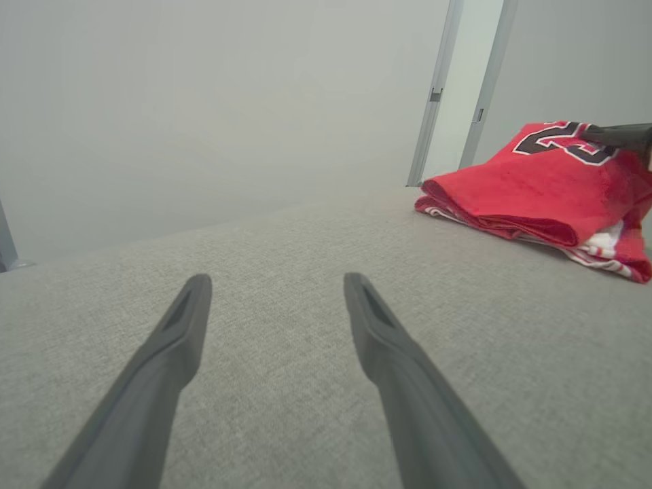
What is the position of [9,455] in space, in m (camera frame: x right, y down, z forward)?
(-0.106, 0.071, 0.091)

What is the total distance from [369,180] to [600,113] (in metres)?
0.482

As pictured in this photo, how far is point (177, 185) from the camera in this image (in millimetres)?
542

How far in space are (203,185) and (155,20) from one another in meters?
0.249

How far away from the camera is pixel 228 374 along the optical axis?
0.144 meters

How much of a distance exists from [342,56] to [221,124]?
31.6 cm

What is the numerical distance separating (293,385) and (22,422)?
0.349ft

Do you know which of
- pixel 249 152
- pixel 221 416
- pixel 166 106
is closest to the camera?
pixel 221 416

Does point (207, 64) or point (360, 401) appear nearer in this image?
point (360, 401)

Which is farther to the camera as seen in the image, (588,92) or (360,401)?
(588,92)

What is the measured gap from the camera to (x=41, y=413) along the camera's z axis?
10.8 centimetres

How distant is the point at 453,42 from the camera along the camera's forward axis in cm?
91.7

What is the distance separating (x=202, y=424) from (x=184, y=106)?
515mm

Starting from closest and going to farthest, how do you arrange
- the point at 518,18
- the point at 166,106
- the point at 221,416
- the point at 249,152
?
the point at 221,416 < the point at 166,106 < the point at 249,152 < the point at 518,18

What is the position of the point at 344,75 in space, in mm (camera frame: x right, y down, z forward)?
(39, -361, 729)

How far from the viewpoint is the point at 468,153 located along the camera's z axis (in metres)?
0.939

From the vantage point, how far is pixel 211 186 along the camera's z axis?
0.589 m

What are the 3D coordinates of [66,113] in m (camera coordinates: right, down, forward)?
(-0.340, -0.175, 0.398)

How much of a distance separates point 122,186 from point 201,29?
267 mm

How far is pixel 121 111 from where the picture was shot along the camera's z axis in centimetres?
44.5

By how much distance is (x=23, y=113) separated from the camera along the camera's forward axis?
1.196ft

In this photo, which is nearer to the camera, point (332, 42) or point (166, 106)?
point (166, 106)

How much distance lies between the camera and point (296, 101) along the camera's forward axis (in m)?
0.662
